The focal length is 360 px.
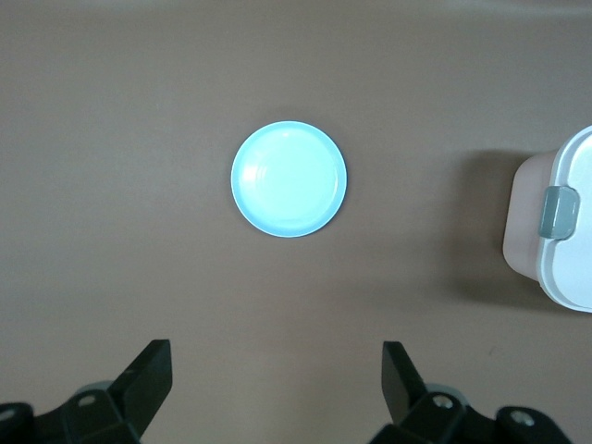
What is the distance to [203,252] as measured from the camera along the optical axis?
1.988 ft

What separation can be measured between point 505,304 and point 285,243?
1.275 ft

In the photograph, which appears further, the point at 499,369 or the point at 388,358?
the point at 499,369

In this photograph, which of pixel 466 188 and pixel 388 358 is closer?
pixel 388 358

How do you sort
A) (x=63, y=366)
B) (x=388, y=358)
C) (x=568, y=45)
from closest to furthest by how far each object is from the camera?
(x=388, y=358)
(x=568, y=45)
(x=63, y=366)

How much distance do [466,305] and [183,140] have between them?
0.551 metres

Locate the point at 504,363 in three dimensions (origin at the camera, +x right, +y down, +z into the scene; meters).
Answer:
(0.355, 0.237, 0.613)

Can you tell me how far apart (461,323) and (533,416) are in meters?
0.569

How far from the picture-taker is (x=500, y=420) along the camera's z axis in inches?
3.82

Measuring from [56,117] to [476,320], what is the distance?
78.6 centimetres

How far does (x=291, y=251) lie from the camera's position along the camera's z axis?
60.4 centimetres

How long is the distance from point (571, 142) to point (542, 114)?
174 millimetres

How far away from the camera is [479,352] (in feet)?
2.009

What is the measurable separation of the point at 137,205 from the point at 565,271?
0.632 m

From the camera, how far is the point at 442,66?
578mm

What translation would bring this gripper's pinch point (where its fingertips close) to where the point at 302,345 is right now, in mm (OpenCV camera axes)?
(17, 143, 451)

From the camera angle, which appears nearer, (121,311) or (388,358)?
(388,358)

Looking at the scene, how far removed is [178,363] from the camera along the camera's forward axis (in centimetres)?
62.1

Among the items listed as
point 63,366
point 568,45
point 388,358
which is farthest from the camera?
point 63,366

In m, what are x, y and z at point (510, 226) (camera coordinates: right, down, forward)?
(0.337, 0.000, 0.569)

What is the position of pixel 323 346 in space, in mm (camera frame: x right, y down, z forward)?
(42, 207, 615)

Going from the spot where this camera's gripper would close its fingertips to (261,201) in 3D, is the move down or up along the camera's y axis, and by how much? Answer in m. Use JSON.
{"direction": "up", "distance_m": 0.103}

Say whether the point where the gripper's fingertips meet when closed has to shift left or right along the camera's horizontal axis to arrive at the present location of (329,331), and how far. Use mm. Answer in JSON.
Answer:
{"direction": "right", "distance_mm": 63}

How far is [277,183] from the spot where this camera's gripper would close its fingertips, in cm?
44.6

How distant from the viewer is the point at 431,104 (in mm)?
583

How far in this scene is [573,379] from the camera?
0.614 metres

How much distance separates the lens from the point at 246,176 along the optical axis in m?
0.587
